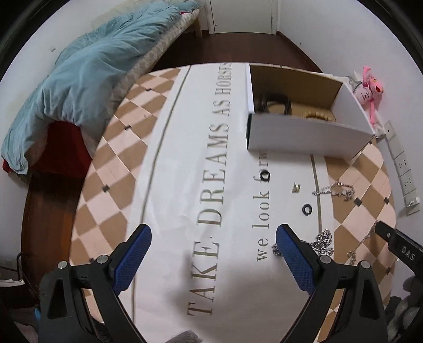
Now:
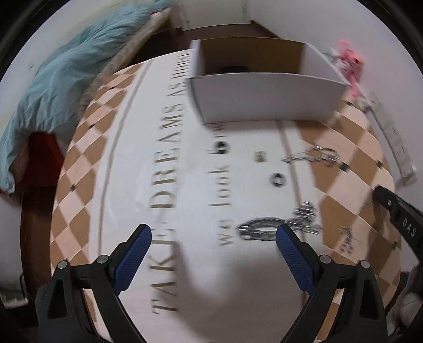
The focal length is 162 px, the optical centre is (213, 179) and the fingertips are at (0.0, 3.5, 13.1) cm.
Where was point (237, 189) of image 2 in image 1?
[275, 214]
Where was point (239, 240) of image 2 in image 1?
[272, 256]
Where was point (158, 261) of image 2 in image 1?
[200, 270]
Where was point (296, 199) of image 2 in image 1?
[319, 227]
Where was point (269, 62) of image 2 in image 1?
[307, 95]
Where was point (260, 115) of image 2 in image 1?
[298, 150]
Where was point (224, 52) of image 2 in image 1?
[269, 80]
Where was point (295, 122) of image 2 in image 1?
[325, 158]
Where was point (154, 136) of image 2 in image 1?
[199, 153]
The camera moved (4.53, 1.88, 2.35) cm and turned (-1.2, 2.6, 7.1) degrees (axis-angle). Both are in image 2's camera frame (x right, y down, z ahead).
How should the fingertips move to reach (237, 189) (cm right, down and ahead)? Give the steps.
In image 1: (275, 214)
Lens distortion: too large to triangulate
Depth by eye ≈ 15.8 cm
Right of the camera = (x − centre x) × depth ÷ focal length = (237 − 213) × 15.8 ÷ 162 = 2.3 cm
Down from the camera = (y − centre y) × depth ÷ focal length = (189 − 179) × 15.8 ÷ 162 = 1.0 cm
Offset = (right, down, depth) − fingertips = (2.3, 1.0, 15.8) − (0.0, 3.5, 13.1) = (2.3, -2.5, 2.7) cm
Between the fingers? no
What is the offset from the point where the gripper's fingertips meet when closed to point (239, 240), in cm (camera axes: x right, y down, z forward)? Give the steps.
In image 1: (272, 256)
Lens distortion: too large to triangulate
Depth by eye ≈ 14.0 cm
Right of the camera ≈ 2.4 cm
Down from the camera ≈ 5.6 cm
Offset = (right, down, depth) − fingertips = (2.4, 5.6, 14.0) − (0.0, 3.5, 13.1) = (2.4, 2.1, 0.9) cm
Between the fingers? no
